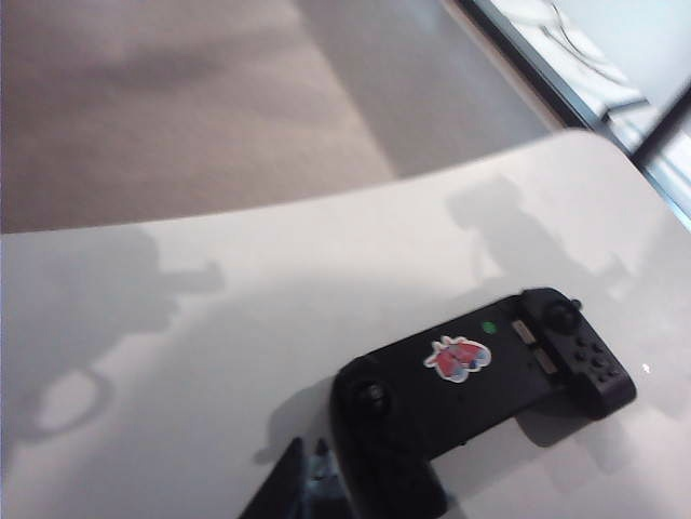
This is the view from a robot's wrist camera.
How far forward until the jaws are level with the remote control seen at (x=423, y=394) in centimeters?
18.9 centimetres

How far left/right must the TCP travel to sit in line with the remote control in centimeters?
5.5 centimetres right

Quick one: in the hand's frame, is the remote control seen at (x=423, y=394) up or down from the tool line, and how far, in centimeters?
16.7 centimetres down

